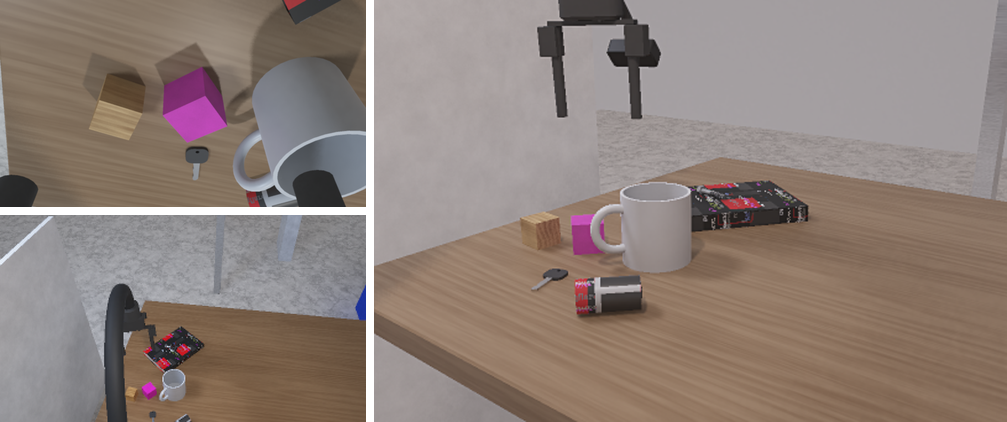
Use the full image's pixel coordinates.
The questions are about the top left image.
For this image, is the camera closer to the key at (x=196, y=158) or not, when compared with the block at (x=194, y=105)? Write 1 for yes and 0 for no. 0
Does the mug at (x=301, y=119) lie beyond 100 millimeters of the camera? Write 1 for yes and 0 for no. 1
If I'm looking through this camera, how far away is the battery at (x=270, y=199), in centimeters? 33.6 centimeters
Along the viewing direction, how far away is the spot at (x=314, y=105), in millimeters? 206 millimeters
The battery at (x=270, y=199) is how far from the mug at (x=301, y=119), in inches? 6.4 inches
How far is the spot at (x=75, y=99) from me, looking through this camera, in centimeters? 27.2 centimeters
